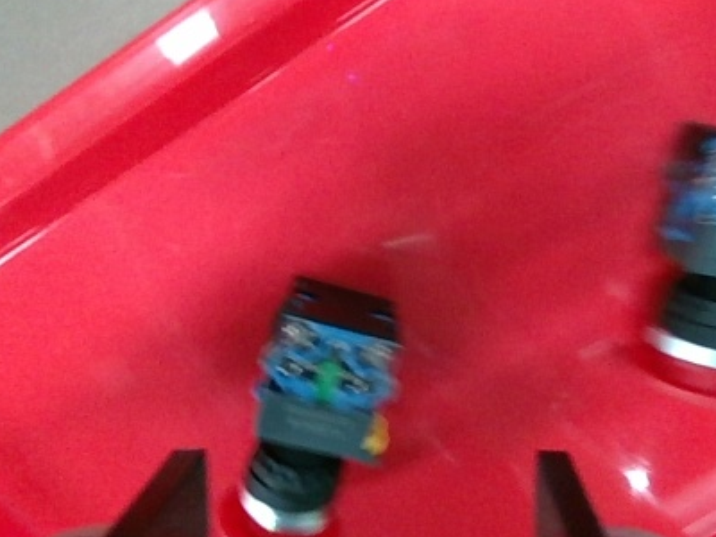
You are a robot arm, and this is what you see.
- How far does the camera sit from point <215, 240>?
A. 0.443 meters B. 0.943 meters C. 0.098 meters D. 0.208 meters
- D. 0.208 meters
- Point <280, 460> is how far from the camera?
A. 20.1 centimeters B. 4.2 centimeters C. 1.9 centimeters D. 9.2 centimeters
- A. 20.1 centimeters
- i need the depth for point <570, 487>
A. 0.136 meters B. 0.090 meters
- A. 0.136 meters
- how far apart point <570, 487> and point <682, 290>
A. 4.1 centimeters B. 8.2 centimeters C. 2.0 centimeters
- B. 8.2 centimeters
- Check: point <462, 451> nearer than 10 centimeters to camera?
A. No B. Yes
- A. No
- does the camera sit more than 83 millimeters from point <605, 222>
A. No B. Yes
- B. Yes
